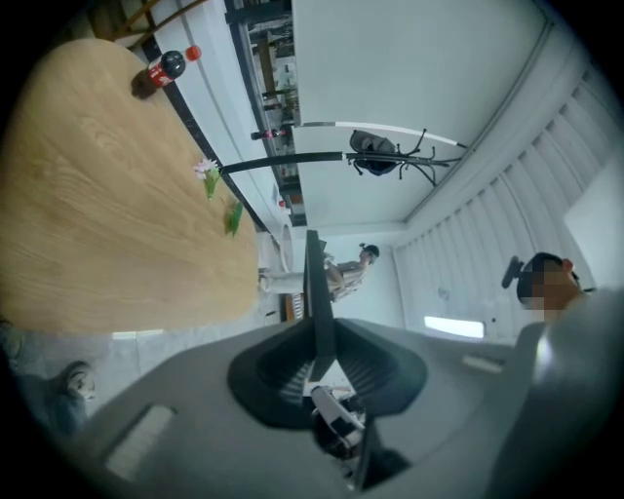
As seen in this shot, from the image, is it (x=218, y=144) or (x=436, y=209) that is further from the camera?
(x=436, y=209)

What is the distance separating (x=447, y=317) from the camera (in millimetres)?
1851

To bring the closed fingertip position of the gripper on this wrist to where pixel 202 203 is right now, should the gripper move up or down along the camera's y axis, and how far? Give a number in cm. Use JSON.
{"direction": "up", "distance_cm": 18.5}

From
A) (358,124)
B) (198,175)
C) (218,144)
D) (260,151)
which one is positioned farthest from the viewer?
(260,151)

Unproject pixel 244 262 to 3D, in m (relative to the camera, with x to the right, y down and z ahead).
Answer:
(-0.347, 0.077, 0.623)

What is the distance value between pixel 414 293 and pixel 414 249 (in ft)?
3.27

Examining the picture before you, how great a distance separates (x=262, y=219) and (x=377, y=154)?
154.4cm

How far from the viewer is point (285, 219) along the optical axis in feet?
6.57

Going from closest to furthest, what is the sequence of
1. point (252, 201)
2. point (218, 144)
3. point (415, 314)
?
point (218, 144) < point (252, 201) < point (415, 314)

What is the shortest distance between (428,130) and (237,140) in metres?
1.59

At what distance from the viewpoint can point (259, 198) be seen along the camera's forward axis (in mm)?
1417

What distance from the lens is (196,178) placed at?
0.33 m

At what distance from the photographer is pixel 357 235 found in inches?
100.34

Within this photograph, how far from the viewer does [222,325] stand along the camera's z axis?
945 mm

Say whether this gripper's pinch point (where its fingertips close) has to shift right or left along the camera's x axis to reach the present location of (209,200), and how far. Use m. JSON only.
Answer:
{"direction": "left", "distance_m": 0.370}

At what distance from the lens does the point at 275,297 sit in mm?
2325

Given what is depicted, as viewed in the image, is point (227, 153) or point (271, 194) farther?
point (271, 194)

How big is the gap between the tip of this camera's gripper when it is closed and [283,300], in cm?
285.2

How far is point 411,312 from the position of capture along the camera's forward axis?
2.86m

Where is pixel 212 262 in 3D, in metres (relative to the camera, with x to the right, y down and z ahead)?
(-0.345, 0.054, 0.403)

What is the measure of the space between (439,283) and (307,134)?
9.553 feet

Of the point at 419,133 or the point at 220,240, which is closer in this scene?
the point at 220,240

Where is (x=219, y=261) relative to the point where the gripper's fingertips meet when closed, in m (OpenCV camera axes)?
(-0.353, 0.001, 0.334)

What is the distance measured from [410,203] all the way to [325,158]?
75.87 inches

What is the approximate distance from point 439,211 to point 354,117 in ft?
5.96

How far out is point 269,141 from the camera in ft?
3.77

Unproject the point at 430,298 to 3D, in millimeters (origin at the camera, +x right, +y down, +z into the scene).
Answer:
(2112, 1011, 2306)
